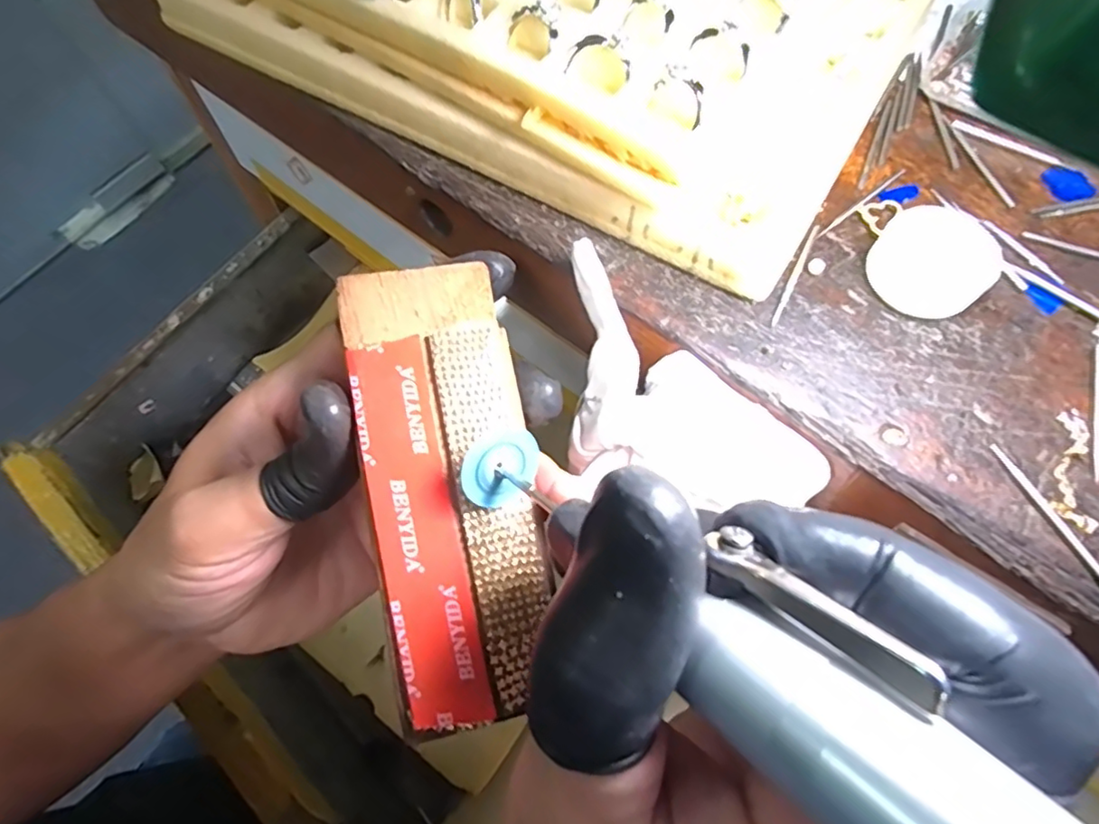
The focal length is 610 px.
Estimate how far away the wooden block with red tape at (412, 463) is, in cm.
16.6
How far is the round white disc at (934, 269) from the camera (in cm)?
18.1
